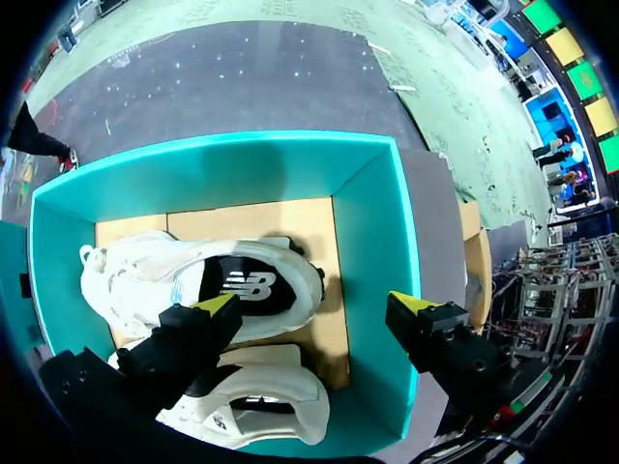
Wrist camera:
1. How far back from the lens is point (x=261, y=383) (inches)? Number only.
5.4
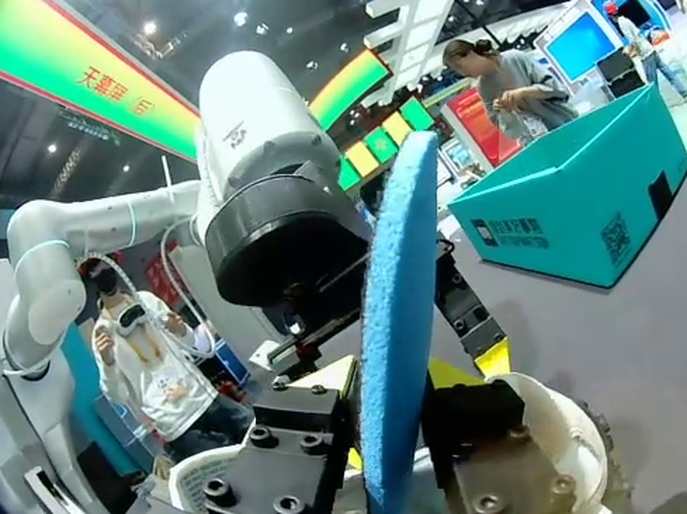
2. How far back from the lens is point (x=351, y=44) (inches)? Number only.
243.4
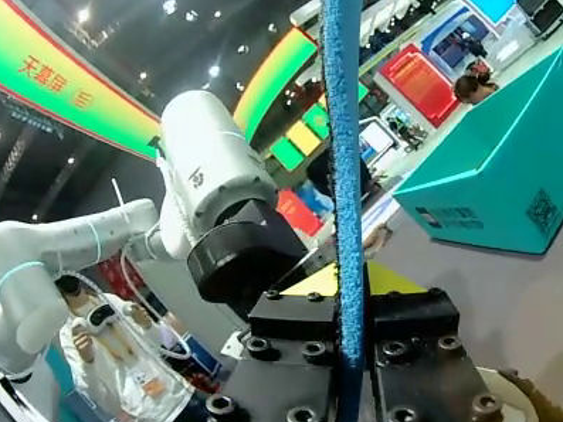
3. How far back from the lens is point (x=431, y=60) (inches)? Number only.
250.3
